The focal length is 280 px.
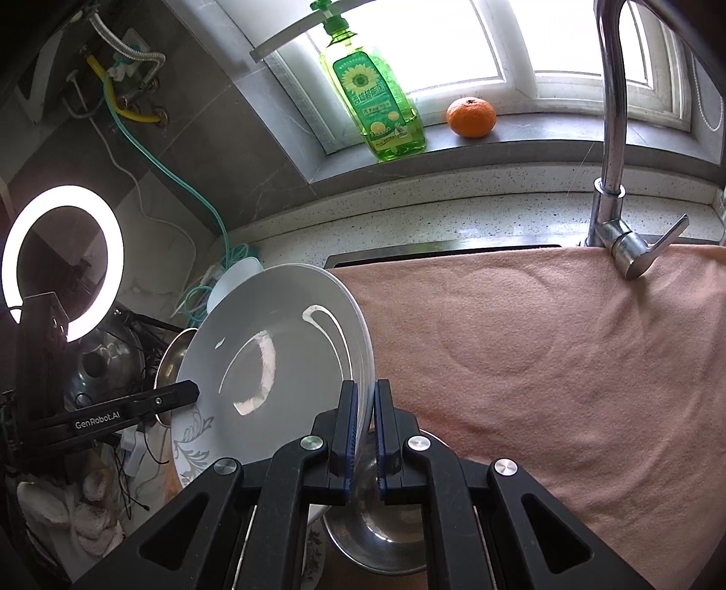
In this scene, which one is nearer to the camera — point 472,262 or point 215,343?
point 215,343

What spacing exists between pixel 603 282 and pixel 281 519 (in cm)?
31.0

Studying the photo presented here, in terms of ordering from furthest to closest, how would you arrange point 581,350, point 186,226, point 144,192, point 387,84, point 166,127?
1. point 186,226
2. point 144,192
3. point 166,127
4. point 387,84
5. point 581,350

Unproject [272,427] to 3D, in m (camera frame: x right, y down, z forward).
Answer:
(-0.058, 0.071, 0.162)

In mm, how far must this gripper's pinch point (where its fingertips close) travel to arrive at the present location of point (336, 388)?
29

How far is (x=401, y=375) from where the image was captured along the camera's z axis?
0.256 m

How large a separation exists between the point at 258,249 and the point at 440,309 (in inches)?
18.58

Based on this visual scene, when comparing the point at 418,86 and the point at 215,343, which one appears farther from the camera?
the point at 418,86

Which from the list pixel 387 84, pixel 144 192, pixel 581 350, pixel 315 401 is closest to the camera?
pixel 315 401

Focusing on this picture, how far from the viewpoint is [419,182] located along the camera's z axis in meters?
0.394

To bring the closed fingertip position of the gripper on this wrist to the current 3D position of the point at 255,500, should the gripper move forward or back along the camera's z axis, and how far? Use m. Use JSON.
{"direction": "back", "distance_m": 0.068}

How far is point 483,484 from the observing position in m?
0.062

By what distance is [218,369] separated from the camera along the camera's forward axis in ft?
0.667

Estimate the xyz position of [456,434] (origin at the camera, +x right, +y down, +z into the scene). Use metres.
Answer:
(0.074, 0.096, 0.205)

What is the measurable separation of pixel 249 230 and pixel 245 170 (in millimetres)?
168

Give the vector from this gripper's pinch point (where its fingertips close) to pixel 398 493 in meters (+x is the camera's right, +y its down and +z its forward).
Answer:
(0.008, 0.011, -0.066)

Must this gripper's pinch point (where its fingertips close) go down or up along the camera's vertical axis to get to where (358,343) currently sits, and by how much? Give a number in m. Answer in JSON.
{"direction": "up", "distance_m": 0.024}

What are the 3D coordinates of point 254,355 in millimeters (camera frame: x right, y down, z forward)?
(-83, 29, 199)

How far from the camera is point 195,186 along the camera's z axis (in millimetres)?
502

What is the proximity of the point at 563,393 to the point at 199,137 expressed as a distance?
0.651 meters

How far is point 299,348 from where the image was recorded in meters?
0.181

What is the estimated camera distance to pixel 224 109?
0.327m

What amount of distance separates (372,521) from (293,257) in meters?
0.448

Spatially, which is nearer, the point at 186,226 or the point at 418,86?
the point at 418,86

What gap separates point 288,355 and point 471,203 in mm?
356

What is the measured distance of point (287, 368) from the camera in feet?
0.584

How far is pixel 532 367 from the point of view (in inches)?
8.09
